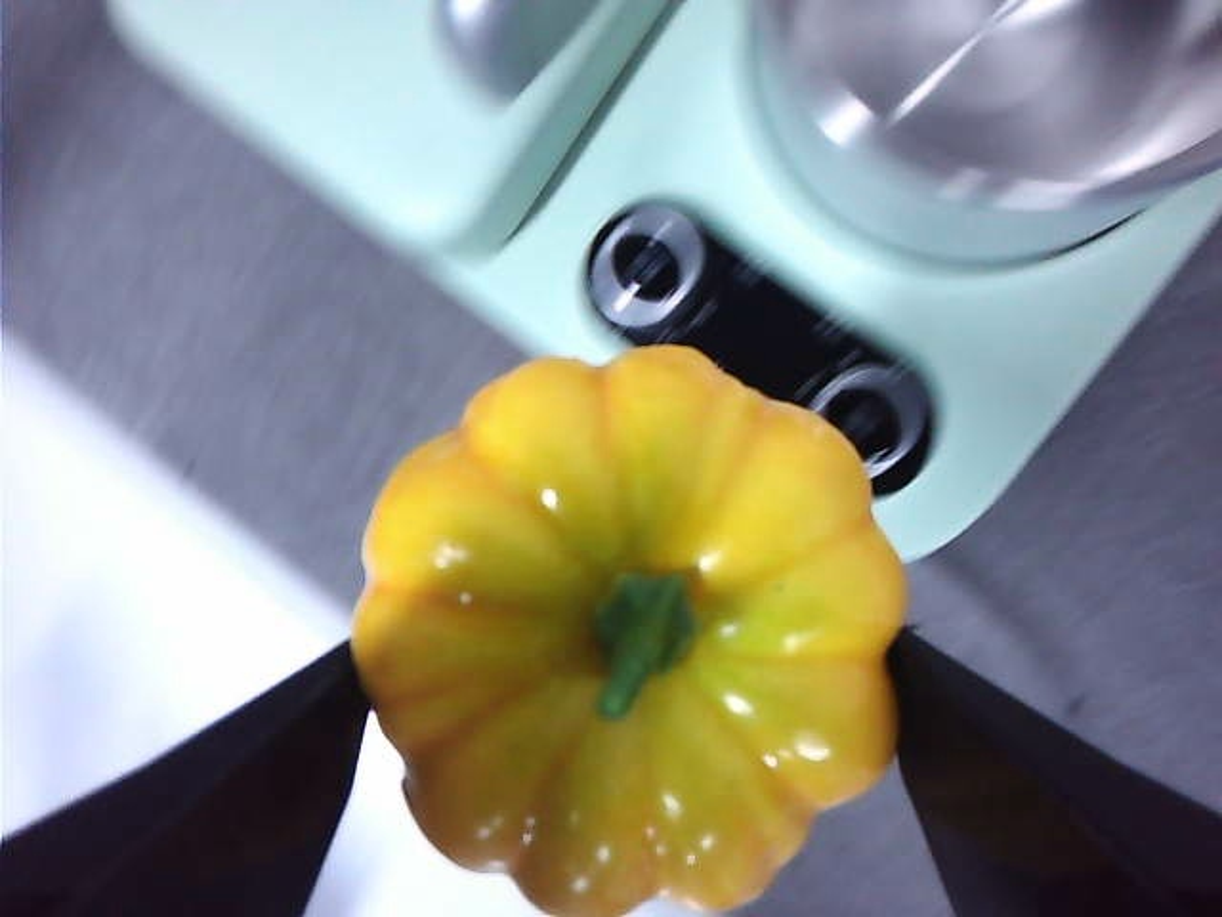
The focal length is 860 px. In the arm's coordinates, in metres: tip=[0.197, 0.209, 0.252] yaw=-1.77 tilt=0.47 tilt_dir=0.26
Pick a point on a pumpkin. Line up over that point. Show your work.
Pumpkin: at (629, 621)
Going straight down, the gripper lands at: (633, 662)
Error right in the picture ≈ 0.004 m
Error up in the picture ≈ 0.009 m
Picture right, in the arm's axes = (cos(yaw), sin(yaw)) = (cos(-1.77), sin(-1.77)) = (-0.198, -0.980)
Picture up, in the arm's axes = (-sin(yaw), cos(yaw)) = (0.980, -0.198)
Move = error right * picture right + error up * picture up = 0.004 * (-0.198, -0.980) + 0.009 * (0.980, -0.198) = (0.008, -0.006) m
New position = tip + move = (0.197, 0.209) + (0.008, -0.006) = (0.205, 0.203) m
Distance to move = sqrt(0.008^2 + (-0.006)^2) = 0.010 m
Lined up before moving (within 0.02 m)? 0.010 < 0.02, so yes
